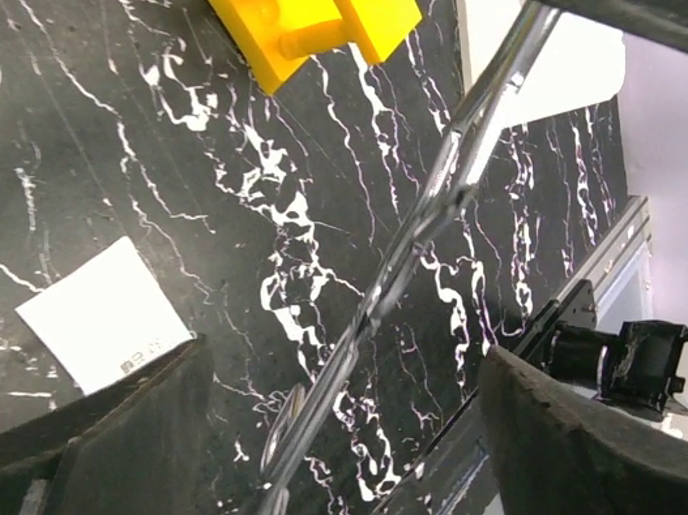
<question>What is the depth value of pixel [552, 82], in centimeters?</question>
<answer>Its depth is about 53.4 centimeters.</answer>
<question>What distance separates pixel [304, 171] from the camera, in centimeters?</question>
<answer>Roughly 35.2 centimeters.</answer>
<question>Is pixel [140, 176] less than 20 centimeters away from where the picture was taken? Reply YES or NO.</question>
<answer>NO</answer>
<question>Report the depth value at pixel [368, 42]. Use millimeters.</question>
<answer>Estimated at 256 millimeters.</answer>
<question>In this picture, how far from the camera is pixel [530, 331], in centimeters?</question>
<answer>Roughly 57.2 centimeters.</answer>
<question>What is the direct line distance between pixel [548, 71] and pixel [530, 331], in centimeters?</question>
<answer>Just about 25.3 centimeters.</answer>
